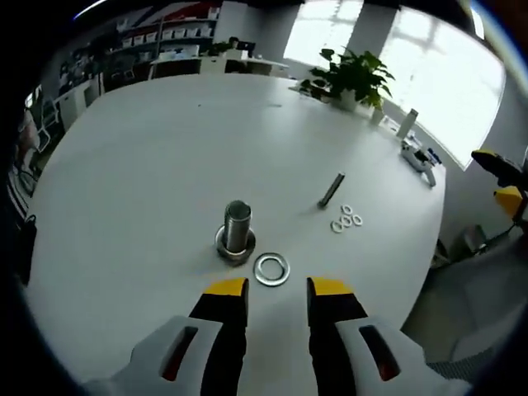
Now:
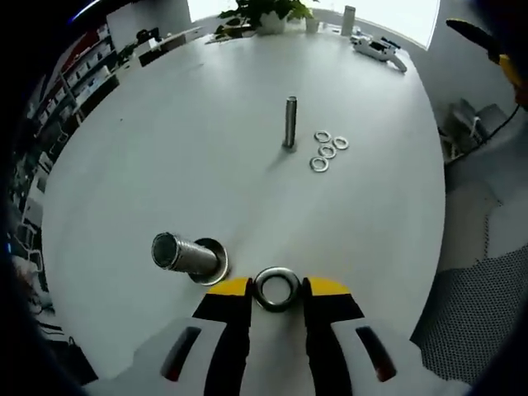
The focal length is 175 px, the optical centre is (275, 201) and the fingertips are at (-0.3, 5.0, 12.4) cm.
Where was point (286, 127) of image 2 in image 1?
[328, 191]
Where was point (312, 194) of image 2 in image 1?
[324, 243]
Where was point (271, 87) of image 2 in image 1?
[324, 154]
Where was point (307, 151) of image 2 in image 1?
[332, 214]
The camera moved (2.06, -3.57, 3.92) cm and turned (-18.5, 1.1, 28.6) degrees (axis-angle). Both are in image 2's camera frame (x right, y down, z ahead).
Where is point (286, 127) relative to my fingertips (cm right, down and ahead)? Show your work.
Match in image 1: (328, 191)
Lens distortion: too large to triangulate
Estimated depth ≈ 15.1 cm
Right of the camera ≈ 1.0 cm
Down from the camera ≈ -6.8 cm
From the fingertips = (right, down, depth) − fingertips = (1.0, -6.8, 15.1) − (-0.3, 5.0, 12.4) = (1.3, -11.8, 2.7) cm
Between the fingers? no
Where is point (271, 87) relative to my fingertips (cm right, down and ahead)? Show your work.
Match in image 1: (324, 154)
Lens distortion: too large to triangulate
Estimated depth ≈ 24.0 cm
Right of the camera ≈ -0.8 cm
Down from the camera ≈ -18.5 cm
From the fingertips = (right, down, depth) − fingertips = (-0.8, -18.5, 24.0) − (-0.3, 5.0, 12.4) = (-0.5, -23.5, 11.6) cm
Between the fingers? no
